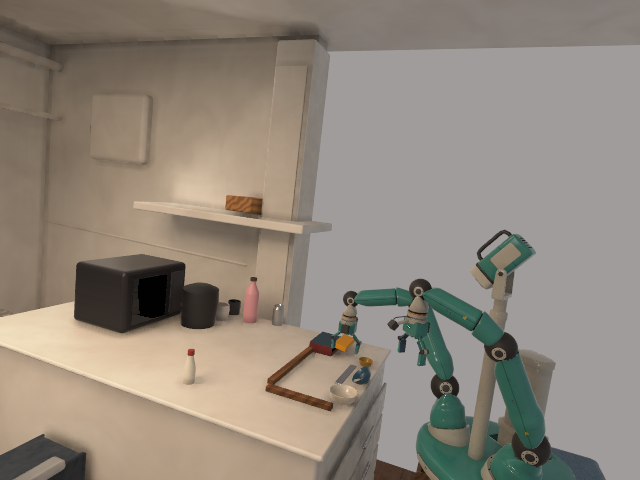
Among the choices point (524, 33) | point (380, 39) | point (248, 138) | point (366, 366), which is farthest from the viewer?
point (248, 138)

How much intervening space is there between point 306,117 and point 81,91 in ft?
6.652

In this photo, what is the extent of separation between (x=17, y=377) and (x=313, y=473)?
135.9 centimetres

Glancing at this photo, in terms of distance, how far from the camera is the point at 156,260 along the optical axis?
2254 mm

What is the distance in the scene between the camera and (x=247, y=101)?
2650 mm

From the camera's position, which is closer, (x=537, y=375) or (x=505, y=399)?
(x=505, y=399)

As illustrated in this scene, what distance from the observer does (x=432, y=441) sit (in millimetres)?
1513

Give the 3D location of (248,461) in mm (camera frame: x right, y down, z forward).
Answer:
(-233, 722, 1318)

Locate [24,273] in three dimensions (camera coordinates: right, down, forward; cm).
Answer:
(-244.0, 27.7, 334.0)

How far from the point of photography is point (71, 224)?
330.5 cm

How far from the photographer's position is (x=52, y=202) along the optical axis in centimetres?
337.0

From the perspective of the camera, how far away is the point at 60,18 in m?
2.664

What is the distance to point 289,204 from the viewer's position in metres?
2.405

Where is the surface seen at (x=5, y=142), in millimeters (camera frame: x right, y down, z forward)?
(-2385, -739, 3068)

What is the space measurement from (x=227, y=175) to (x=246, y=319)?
3.305 feet

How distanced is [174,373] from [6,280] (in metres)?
2.499

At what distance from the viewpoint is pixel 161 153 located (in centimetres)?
293.0

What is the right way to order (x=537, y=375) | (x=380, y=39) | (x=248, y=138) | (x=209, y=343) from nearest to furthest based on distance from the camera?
(x=537, y=375)
(x=209, y=343)
(x=380, y=39)
(x=248, y=138)

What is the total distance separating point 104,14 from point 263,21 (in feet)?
3.387

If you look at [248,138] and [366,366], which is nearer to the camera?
[366,366]

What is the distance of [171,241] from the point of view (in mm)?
2945

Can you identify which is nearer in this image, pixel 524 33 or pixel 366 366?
pixel 366 366

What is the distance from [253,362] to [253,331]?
40.0 centimetres
